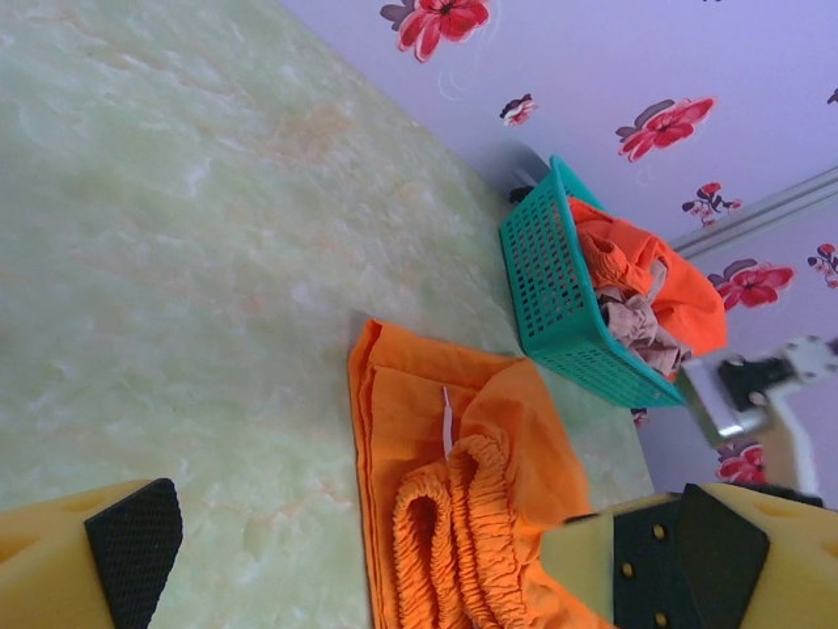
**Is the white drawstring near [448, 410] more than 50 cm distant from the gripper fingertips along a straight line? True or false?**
False

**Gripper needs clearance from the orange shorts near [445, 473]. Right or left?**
Left

